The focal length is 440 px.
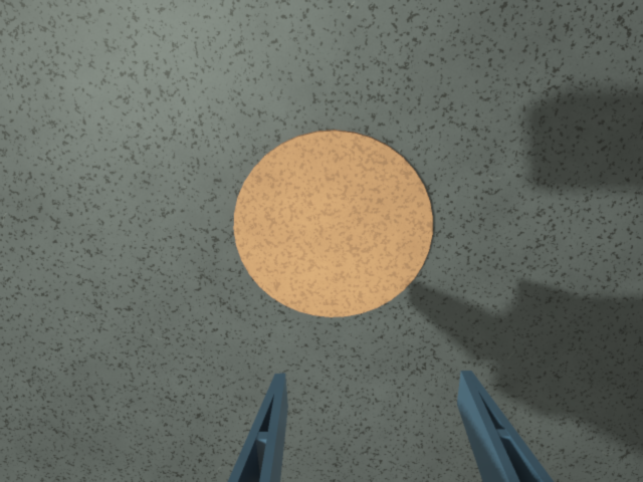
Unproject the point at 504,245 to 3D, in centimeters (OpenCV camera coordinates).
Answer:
(9.3, 0.2, 22.6)

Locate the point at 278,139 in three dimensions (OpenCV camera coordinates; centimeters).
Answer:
(-2.0, -4.8, 20.9)

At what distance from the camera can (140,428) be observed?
0.28 metres

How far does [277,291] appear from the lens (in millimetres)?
235

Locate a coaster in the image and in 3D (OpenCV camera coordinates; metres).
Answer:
(333,223), at (0.006, -0.009, 0.220)

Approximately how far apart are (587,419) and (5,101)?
356 millimetres

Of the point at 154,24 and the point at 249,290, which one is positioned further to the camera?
the point at 249,290

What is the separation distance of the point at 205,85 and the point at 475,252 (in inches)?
6.07

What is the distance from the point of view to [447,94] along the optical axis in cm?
19.9

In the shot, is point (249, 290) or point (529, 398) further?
point (529, 398)

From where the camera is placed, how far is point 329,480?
0.29 meters

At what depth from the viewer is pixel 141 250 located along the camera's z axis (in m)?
0.23

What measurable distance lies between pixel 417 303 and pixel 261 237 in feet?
0.30

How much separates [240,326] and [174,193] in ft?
0.27

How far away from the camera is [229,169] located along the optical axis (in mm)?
215

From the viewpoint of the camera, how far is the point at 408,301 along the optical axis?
0.787ft

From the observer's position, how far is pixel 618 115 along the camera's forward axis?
0.657 feet

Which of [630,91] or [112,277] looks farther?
[112,277]
